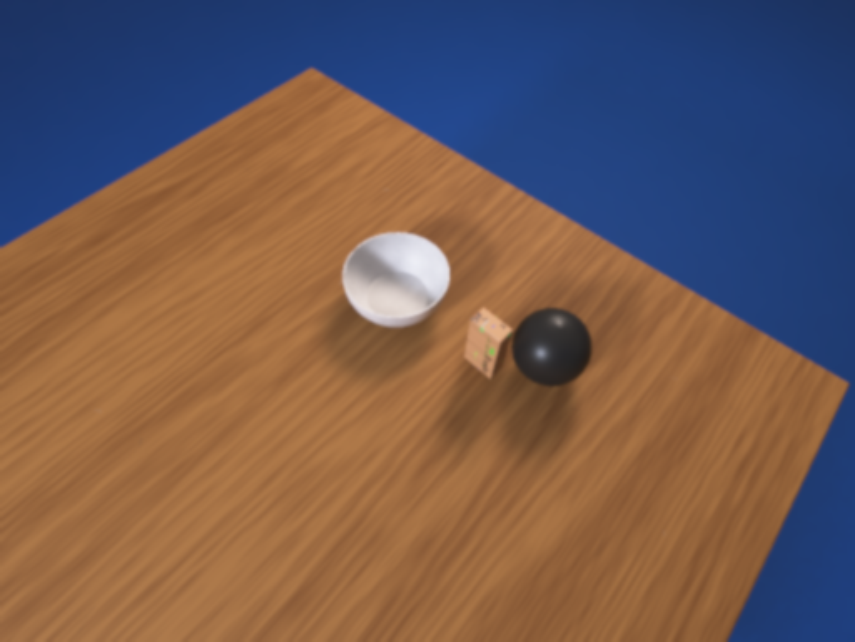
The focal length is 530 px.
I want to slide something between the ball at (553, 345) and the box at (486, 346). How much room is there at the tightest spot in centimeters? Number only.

0.4

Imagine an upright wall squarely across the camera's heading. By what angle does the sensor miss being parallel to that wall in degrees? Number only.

58

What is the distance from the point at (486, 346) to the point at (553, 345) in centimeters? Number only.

5.4

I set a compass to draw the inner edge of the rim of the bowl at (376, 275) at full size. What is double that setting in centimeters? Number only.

9.4

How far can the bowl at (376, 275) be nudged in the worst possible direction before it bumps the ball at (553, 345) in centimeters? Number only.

7.0

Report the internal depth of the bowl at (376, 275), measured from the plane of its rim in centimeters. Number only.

3.6

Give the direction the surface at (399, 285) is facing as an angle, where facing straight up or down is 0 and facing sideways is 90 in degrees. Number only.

0

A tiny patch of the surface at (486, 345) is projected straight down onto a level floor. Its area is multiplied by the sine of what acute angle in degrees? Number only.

0

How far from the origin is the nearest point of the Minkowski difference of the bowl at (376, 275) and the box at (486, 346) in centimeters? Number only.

4.2

